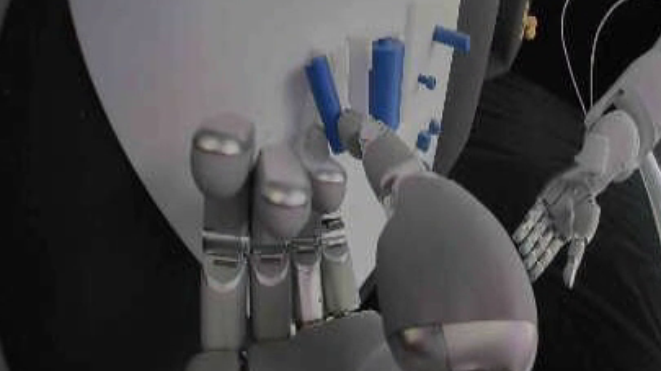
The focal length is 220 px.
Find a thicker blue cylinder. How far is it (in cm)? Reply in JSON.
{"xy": [384, 79], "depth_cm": 15.5}
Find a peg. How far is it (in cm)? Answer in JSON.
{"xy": [325, 100], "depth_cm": 12.7}
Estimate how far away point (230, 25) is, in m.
0.086
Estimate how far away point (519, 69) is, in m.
2.751
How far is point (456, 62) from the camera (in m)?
0.357
